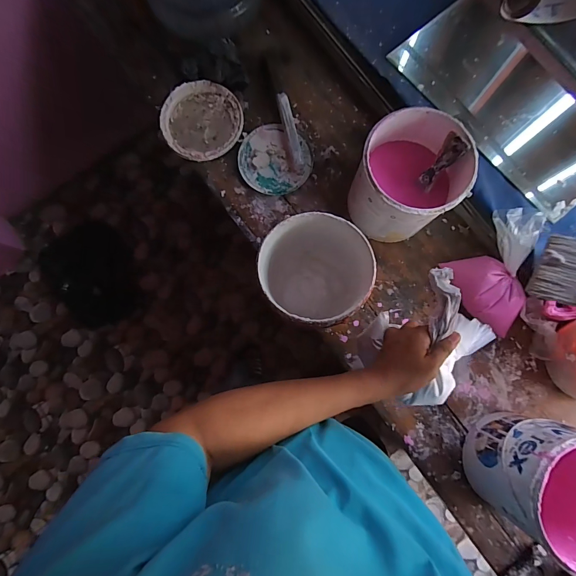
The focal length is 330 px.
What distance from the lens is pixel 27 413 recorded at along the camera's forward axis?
4.741ft

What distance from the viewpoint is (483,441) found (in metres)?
0.597

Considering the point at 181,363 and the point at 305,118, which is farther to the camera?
the point at 181,363

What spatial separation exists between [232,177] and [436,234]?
46.0 cm

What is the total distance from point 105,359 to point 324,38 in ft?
4.671

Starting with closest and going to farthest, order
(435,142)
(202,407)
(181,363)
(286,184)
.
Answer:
(202,407) < (435,142) < (286,184) < (181,363)

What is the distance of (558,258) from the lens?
34.8 centimetres

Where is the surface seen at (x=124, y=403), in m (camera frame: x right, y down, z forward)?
(-0.709, 0.501, 1.421)

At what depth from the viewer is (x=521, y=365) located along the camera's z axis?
667 millimetres

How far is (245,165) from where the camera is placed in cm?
72.1

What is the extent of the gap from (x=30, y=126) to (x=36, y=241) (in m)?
0.468

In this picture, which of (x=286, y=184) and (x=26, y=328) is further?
(x=26, y=328)

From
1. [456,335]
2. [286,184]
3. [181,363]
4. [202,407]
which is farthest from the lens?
[181,363]

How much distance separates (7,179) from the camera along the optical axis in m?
1.349

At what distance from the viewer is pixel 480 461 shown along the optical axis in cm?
58.4

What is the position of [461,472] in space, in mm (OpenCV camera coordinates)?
(336, 358, 642)

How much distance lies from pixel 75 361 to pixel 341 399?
4.707 feet

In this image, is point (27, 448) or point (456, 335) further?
point (27, 448)

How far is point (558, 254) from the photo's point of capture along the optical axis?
348mm

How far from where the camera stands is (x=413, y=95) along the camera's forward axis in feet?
2.319

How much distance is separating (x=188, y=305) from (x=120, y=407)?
0.526m

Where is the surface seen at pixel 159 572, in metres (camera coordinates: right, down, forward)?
(-0.078, 0.172, 0.199)

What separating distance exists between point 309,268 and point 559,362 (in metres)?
0.498
